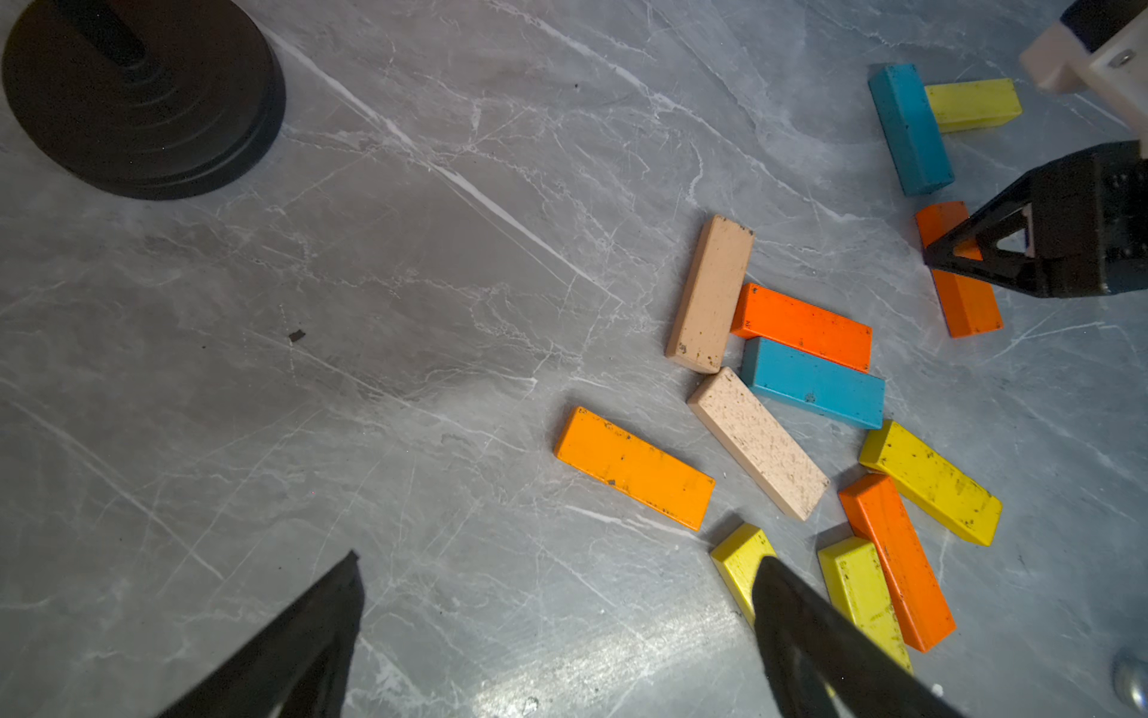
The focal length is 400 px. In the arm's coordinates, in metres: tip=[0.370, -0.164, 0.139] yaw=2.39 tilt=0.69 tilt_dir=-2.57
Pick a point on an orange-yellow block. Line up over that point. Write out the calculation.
Orange-yellow block: pixel (595, 447)
Spot straight below the gripper: (516, 502)
Error right in the picture ≈ 0.038 m
Error up in the picture ≈ 0.026 m
Picture right, in the arm's axes = (cos(yaw), sin(yaw)) = (cos(2.39), sin(2.39)) = (-0.731, 0.683)
Picture up, in the arm's axes = (-sin(yaw), cos(yaw)) = (-0.683, -0.731)
Move = error right × picture right + error up × picture up = 0.038 × (-0.731, 0.683) + 0.026 × (-0.683, -0.731) = (-0.046, 0.007) m
New position = tip + move = (0.370, -0.164) + (-0.046, 0.007) = (0.324, -0.157) m
Distance to move = √((-0.046)² + 0.007²) = 0.047 m
Lined up already (within 0.02 m)? 0.047 ≥ 0.02, so no
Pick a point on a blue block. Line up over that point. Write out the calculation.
Blue block: pixel (787, 375)
Spot straight below the gripper: (516, 502)
Error right in the picture ≈ 0.156 m
Error up in the picture ≈ 0.065 m
Picture right, in the arm's axes = (cos(yaw), sin(yaw)) = (cos(2.39), sin(2.39)) = (-0.731, 0.683)
Picture up, in the arm's axes = (-sin(yaw), cos(yaw)) = (-0.683, -0.731)
Move = error right × picture right + error up × picture up = 0.156 × (-0.731, 0.683) + 0.065 × (-0.683, -0.731) = (-0.158, 0.059) m
New position = tip + move = (0.370, -0.164) + (-0.158, 0.059) = (0.212, -0.105) m
Distance to move = √((-0.158)² + 0.059²) = 0.169 m
Lined up already (within 0.02 m)? 0.169 ≥ 0.02, so no
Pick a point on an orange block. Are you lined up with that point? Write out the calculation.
Orange block: pixel (875, 510)
Spot straight below the gripper: (516, 502)
Error right in the picture ≈ 0.208 m
Error up in the picture ≈ -0.008 m
Picture right, in the arm's axes = (cos(yaw), sin(yaw)) = (cos(2.39), sin(2.39)) = (-0.731, 0.683)
Picture up, in the arm's axes = (-sin(yaw), cos(yaw)) = (-0.683, -0.731)
Move = error right × picture right + error up × picture up = 0.208 × (-0.731, 0.683) + (-0.008) × (-0.683, -0.731) = (-0.147, 0.148) m
New position = tip + move = (0.370, -0.164) + (-0.147, 0.148) = (0.223, -0.016) m
Distance to move = √((-0.147)² + 0.148²) = 0.209 m
Lined up (within 0.02 m)? 0.209 ≥ 0.02, so no
